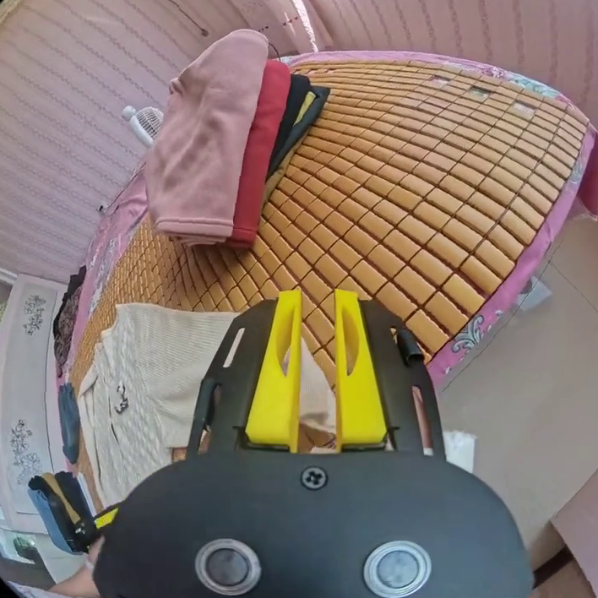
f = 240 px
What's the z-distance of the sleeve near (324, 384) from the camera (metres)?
I'd say 0.210 m.

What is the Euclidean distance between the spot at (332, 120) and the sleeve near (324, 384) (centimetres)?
About 39.4 cm.

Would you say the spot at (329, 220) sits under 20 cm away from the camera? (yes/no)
No

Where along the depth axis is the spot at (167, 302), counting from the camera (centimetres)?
40.8 cm from the camera.

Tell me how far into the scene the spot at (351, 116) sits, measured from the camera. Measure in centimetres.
30.5 cm, roughly.

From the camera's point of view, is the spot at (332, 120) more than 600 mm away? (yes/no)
No

